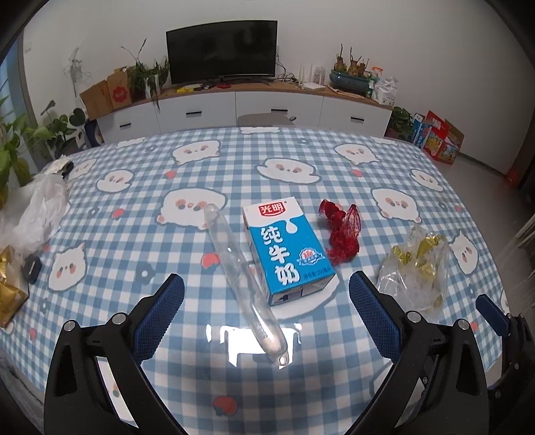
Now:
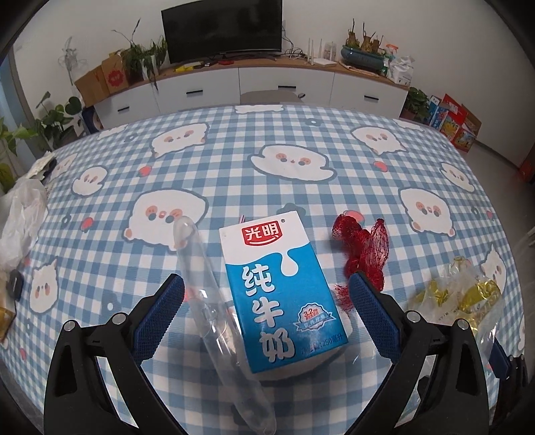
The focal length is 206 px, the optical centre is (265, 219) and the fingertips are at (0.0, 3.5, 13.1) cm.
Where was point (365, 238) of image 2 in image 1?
[342, 217]
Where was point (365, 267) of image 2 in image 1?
[344, 237]
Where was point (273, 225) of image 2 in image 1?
[279, 204]
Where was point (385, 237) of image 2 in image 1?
[357, 216]
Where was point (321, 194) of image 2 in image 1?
[310, 192]
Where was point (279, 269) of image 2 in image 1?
[285, 229]
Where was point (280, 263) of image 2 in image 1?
[285, 226]
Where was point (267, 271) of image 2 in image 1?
[277, 231]
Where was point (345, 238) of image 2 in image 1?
[327, 216]
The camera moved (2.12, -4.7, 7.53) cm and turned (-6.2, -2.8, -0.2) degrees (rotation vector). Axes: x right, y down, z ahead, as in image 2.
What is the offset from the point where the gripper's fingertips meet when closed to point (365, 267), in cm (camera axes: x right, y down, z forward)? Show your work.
Same point in image 1: (344, 237)
Lens distortion: too large to triangulate
Depth by eye: about 16.0 cm
Right of the camera: about 8.7 cm
Down from the camera: about 4.2 cm
Offset = (right, down, depth) - fingertips = (8.7, 4.2, 16.0) - (0.0, 3.5, 13.1) = (8.7, 0.7, 2.9) cm
Would the fingertips close on that exact spot? no
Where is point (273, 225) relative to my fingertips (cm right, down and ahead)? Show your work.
Same point in image 1: (279, 204)
Lens distortion: small
With the camera's turn undone = (279, 204) rotated by (6.2, 2.8, 0.2) degrees = (290, 181)
Disparity in y = 181 - 225 = -44 px
Pixels from centre = 181 - 219 = -38 px
Depth = (focal length * move down - pixels from centre * move ahead) / disparity = (206 * (-4.7) - (-38) * 7.53) / (-44) = (-968.2 - (-286.14)) / (-44) = -682.06 / (-44) = 15.5 cm
Right of the camera = (x - centre x) * depth / focal length = (273 - 265) * 15.5 / 206 = 0.6 cm
Down from the camera = (y - centre y) * depth / focal length = (225 - 219) * 15.5 / 206 = 0.5 cm
Offset = (right, down, depth) - fingertips = (0.6, 0.5, 15.5) - (0.0, 3.5, 13.1) = (0.6, -3.0, 2.4) cm
Would the fingertips close on that exact spot? no
